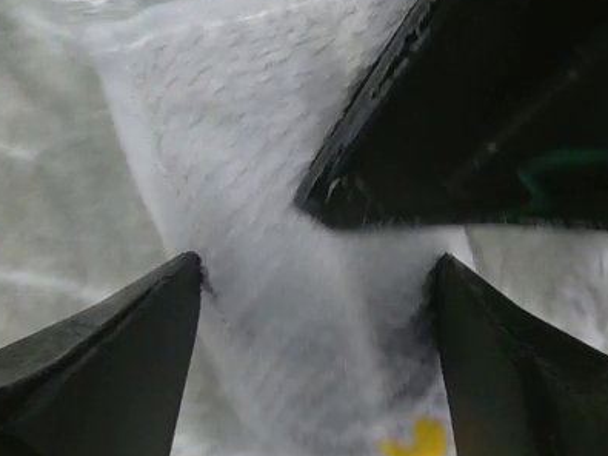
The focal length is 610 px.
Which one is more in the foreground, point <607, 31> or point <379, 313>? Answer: point <607, 31>
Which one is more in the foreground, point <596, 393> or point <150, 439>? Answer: point <596, 393>
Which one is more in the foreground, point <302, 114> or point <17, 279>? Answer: point <302, 114>
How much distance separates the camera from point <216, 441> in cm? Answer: about 19.8 centimeters
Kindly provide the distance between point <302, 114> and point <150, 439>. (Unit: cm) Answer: about 7.7 centimeters
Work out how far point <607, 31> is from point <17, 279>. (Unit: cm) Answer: about 16.2 centimeters
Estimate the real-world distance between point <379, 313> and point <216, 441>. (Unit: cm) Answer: about 8.3 centimeters
